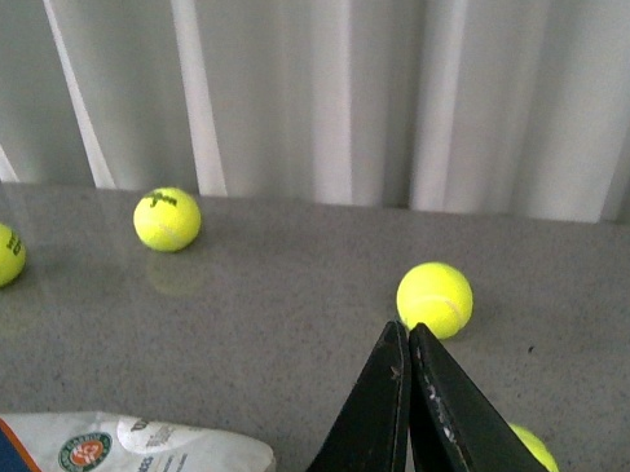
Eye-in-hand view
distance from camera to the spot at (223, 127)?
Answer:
It's about 627 millimeters away.
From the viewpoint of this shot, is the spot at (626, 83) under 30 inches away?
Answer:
Yes.
